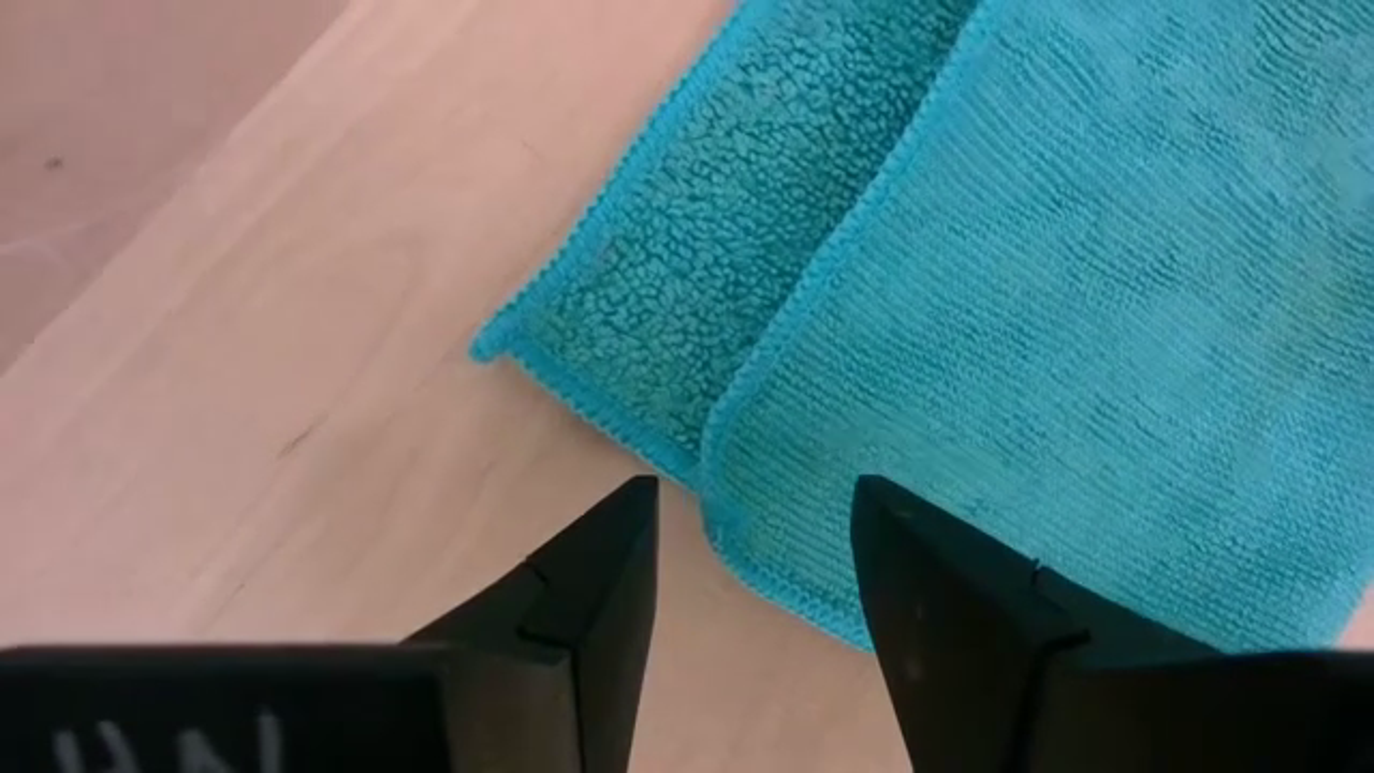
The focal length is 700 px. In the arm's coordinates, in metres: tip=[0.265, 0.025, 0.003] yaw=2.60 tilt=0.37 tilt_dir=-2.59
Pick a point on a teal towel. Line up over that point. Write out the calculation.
Teal towel: pixel (967, 258)
Spot straight below the gripper: (735, 499)
Error right in the image ≈ 0.043 m
Error up in the image ≈ 0.043 m
Image right, in the arm's axes = (cos(yaw), sin(yaw)) = (cos(2.60), sin(2.60)) = (-0.857, 0.516)
Image up, in the arm's axes = (-sin(yaw), cos(yaw)) = (-0.516, -0.857)
Move = error right × image right + error up × image up = 0.043 × (-0.857, 0.516) + 0.043 × (-0.516, -0.857) = (-0.059, -0.015) m
New position = tip + move = (0.265, 0.025) + (-0.059, -0.015) = (0.206, 0.010) m
Length of the move = √((-0.059)² + (-0.015)²) = 0.061 m
Lined up to begin with (within 0.02 m)? 0.061 ≥ 0.02, so no
